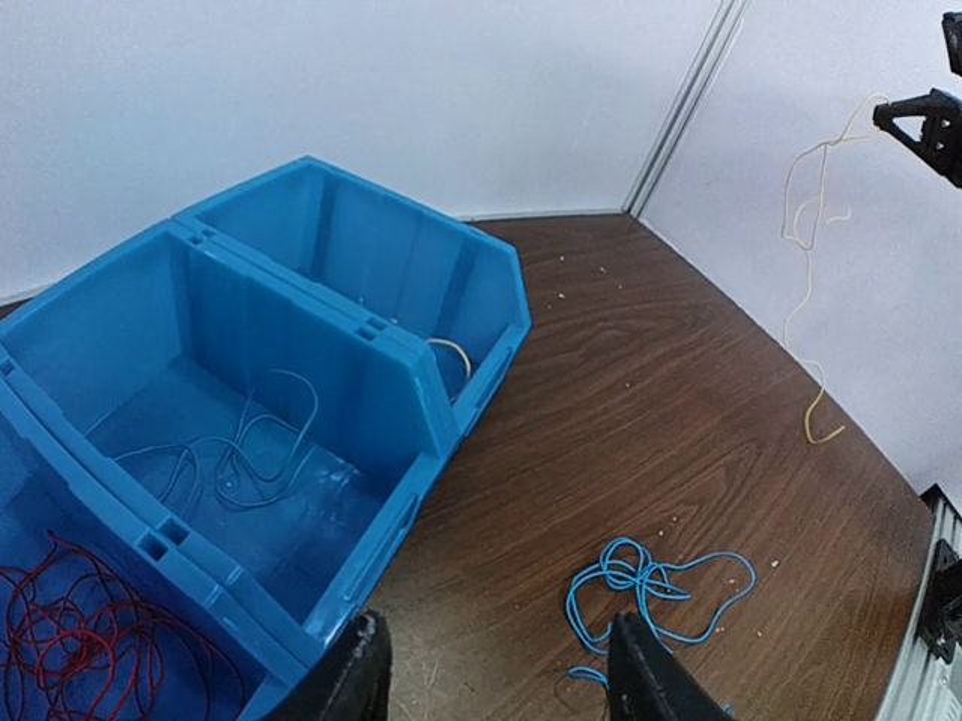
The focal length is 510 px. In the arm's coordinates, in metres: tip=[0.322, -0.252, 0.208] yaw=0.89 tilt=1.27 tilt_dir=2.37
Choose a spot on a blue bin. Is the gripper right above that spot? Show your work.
Blue bin: at (349, 241)
Spot straight below the gripper: below the image
Offset right in the image ≈ -0.100 m
Offset up in the image ≈ 0.352 m
Image right, in the arm's axes = (cos(yaw), sin(yaw)) = (cos(0.89), sin(0.89)) = (0.629, 0.777)
Image up, in the arm's axes = (-sin(yaw), cos(yaw)) = (-0.777, 0.629)
Move = offset right * image right + offset up * image up = -0.100 * (0.629, 0.777) + 0.352 * (-0.777, 0.629) = (-0.336, 0.144) m
New position = tip + move = (0.322, -0.252) + (-0.336, 0.144) = (-0.014, -0.108) m
Length of the move = sqrt((-0.336)^2 + 0.144^2) = 0.366 m
Lined up (within 0.02 m)? 0.366 >= 0.02, so no
